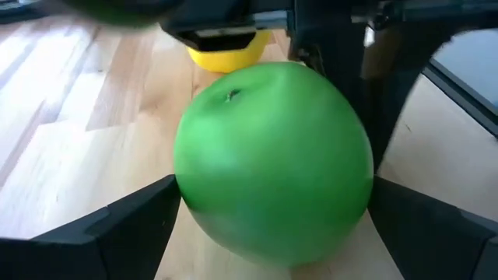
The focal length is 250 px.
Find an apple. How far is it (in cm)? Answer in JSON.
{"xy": [272, 155], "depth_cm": 7.5}
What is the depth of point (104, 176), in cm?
17.0
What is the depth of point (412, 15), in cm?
7.4
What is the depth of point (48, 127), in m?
0.21
